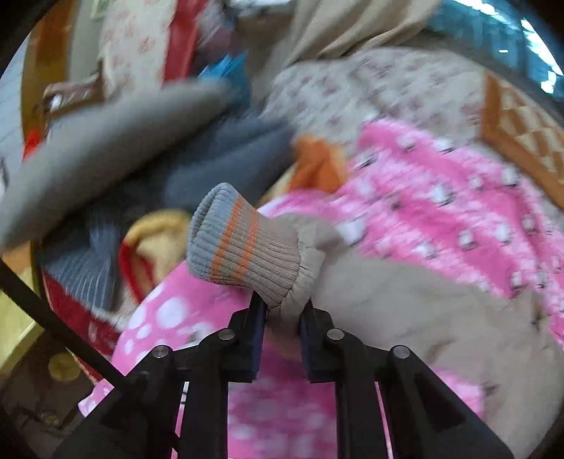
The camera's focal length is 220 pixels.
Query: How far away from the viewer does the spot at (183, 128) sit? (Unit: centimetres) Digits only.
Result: 18
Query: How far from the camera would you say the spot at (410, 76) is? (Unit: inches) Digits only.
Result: 14
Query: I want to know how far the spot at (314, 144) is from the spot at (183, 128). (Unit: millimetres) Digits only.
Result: 204
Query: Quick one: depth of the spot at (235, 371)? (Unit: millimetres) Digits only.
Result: 62
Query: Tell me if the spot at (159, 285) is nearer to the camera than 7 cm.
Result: No.
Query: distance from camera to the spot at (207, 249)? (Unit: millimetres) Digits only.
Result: 85
